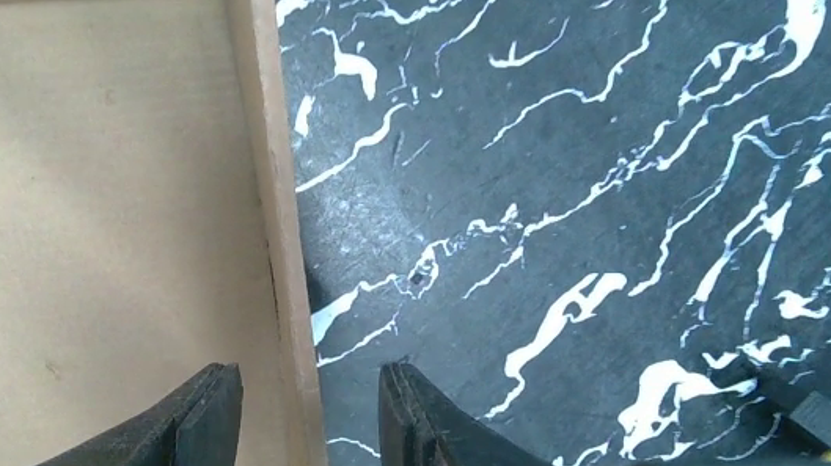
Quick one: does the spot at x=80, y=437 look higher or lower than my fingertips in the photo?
lower

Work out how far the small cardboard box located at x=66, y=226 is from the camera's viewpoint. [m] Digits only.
0.178

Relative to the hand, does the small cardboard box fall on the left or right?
left

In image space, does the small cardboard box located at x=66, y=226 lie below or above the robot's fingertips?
above

